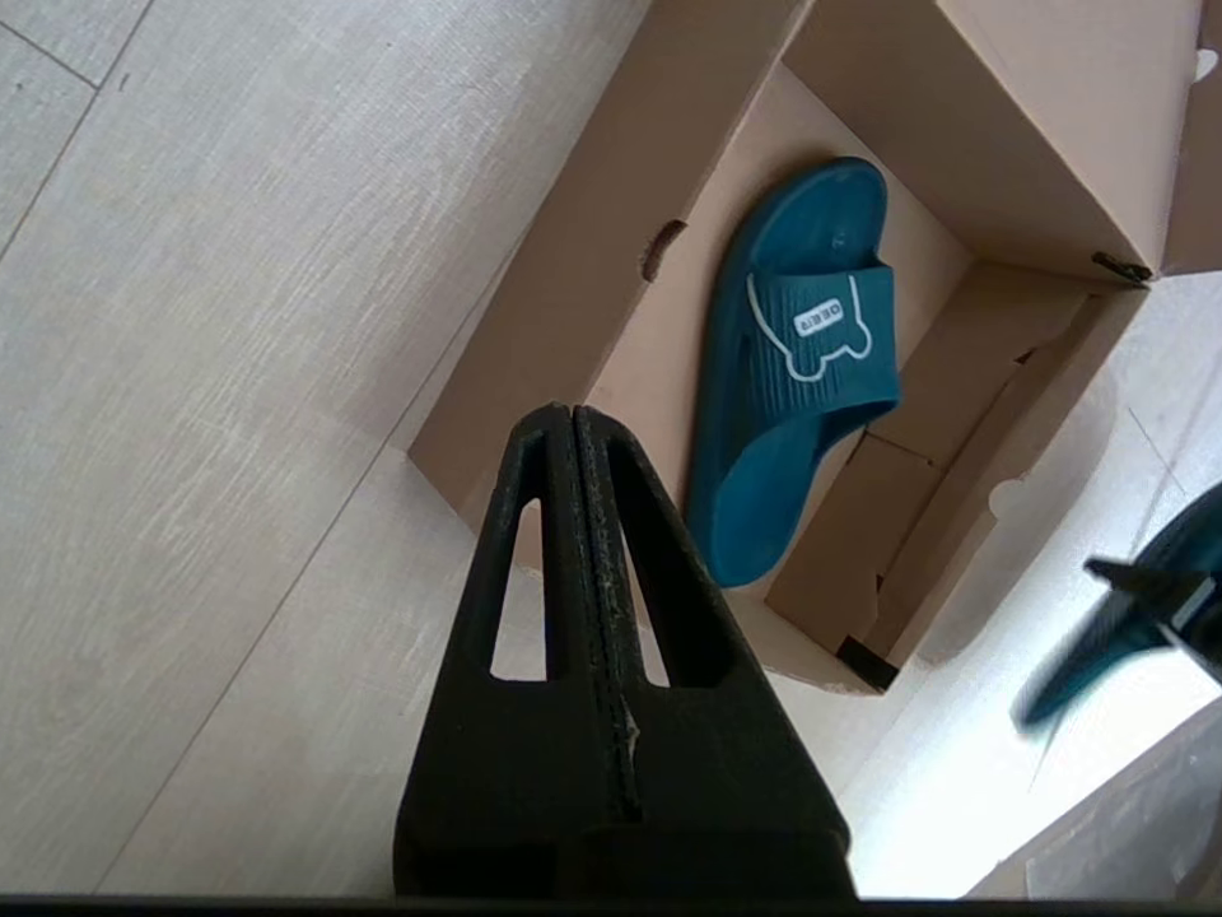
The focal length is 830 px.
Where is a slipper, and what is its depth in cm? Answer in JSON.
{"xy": [800, 373], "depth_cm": 48.3}
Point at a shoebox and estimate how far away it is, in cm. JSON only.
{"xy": [1054, 119], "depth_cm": 43.3}
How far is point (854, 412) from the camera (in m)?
0.53
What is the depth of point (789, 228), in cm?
47.7
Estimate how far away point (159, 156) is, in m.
0.34
